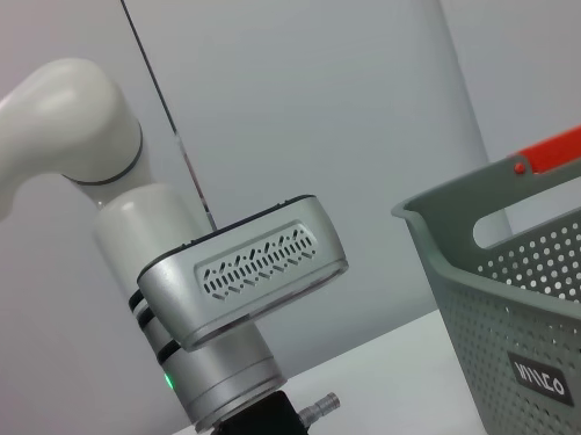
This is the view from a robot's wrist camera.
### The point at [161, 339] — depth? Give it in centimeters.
43.1 cm.

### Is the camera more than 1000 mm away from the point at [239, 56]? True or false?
False.

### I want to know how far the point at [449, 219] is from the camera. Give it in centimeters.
54.2 cm.

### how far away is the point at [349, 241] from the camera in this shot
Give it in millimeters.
860 mm.

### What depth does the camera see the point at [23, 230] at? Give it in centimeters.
75.7 cm.

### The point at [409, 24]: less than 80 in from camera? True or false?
True.

